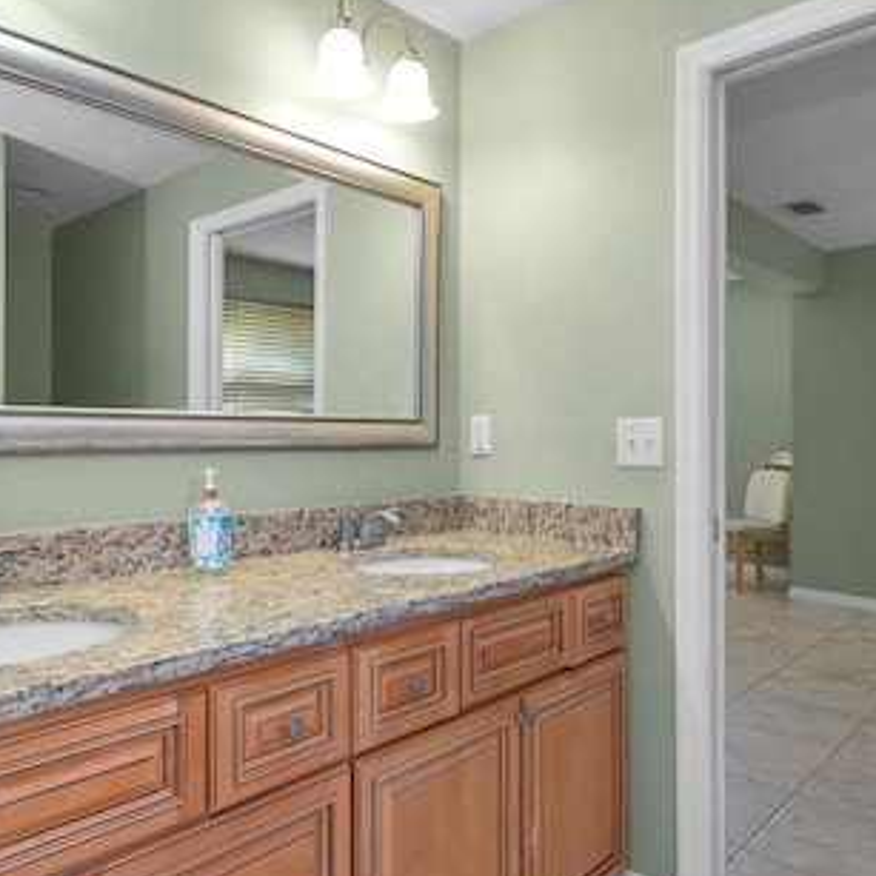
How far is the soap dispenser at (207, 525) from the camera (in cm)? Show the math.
Edges: (210, 468), (210, 570)
True size ≈ 20.8 cm
Size in pixels = 570 - 468 = 102 px
Focal length ≈ 780 px
Depth = focal length * true size / size in pixels = 780 * 20.8 / 102 = 159.1 cm
